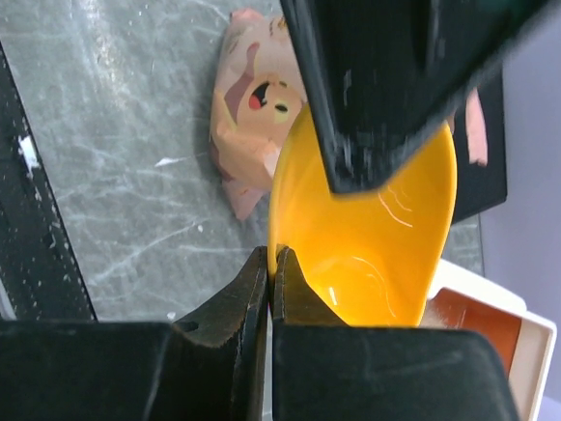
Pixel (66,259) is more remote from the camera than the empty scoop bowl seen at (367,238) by 22.8 centimeters.
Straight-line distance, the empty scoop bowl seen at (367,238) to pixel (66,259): 34.1 centimeters.
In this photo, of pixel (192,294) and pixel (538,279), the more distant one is pixel (538,279).
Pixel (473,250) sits 78.4 centimeters from the camera.
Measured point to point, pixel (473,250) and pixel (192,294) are 60.5 centimeters apart.
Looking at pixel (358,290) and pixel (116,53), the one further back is pixel (116,53).
